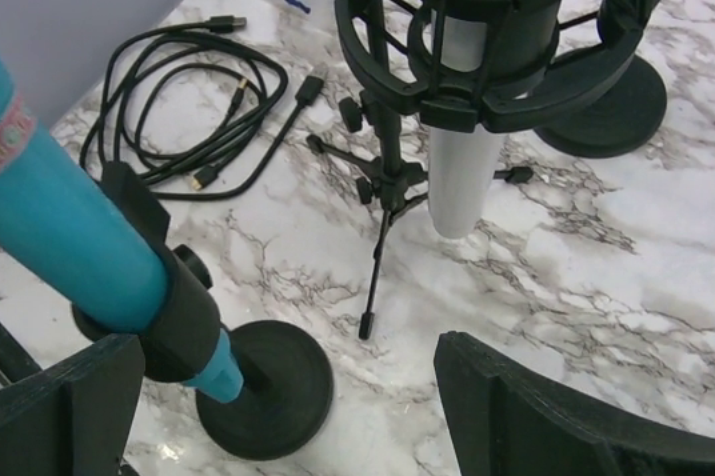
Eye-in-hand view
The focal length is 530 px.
For the fingertips to be even with the white microphone, the arm must advance 10.8cm.
In this image, the white microphone sits on the gripper's right.
